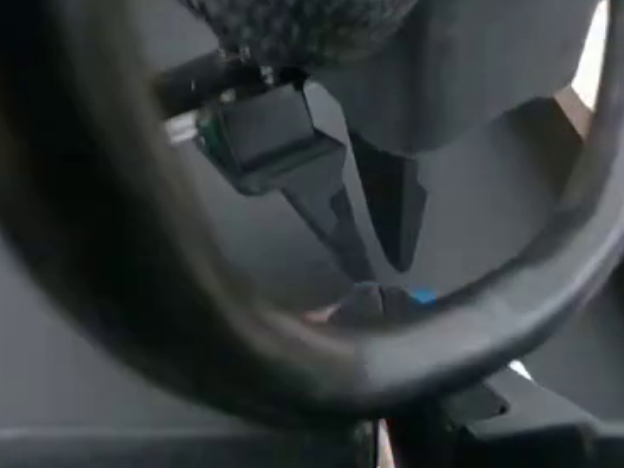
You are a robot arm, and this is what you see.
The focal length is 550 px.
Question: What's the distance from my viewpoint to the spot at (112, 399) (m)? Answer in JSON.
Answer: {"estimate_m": 0.187}

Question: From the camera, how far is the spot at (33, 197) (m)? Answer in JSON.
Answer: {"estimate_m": 0.039}

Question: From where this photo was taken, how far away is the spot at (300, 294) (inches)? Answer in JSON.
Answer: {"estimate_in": 8.3}

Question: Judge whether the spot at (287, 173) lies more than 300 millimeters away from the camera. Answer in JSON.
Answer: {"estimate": false}

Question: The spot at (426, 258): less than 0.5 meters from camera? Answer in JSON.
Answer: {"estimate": true}

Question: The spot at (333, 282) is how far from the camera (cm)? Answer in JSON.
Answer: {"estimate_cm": 21.5}

